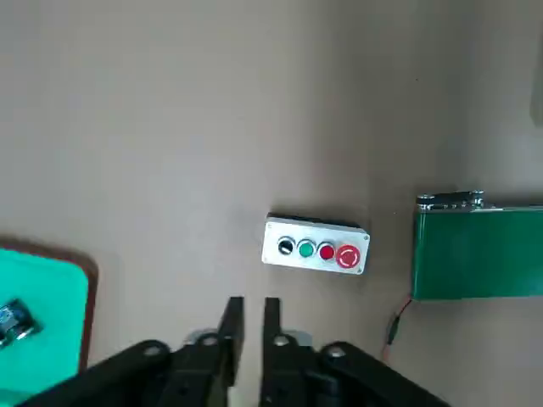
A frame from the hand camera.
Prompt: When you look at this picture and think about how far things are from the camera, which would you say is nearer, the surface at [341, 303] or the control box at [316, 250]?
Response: The control box at [316, 250]

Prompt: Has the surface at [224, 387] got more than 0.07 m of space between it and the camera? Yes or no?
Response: Yes

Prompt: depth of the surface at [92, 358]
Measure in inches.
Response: 25.7 in

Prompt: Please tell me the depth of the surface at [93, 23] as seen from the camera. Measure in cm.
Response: 52.8 cm

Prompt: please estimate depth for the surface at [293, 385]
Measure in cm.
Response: 8.0 cm

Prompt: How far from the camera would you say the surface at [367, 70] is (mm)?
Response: 544 mm

